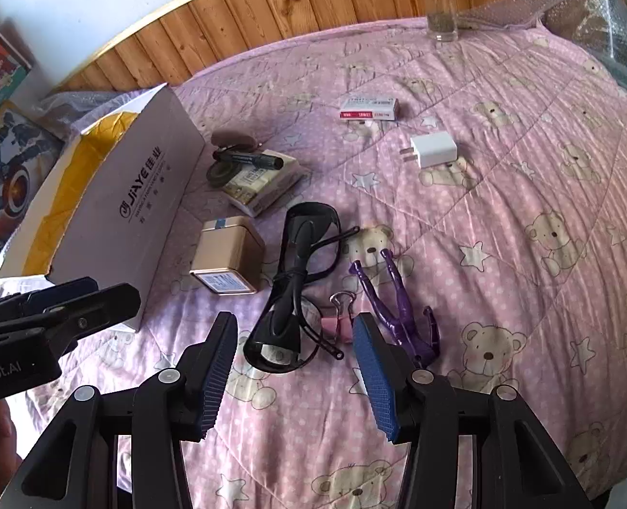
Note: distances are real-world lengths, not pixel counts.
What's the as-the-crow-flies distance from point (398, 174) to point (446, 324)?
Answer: 15.4 centimeters
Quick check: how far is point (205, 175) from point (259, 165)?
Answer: 11.9 centimeters
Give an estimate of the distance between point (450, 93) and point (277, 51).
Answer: 44.8 centimeters
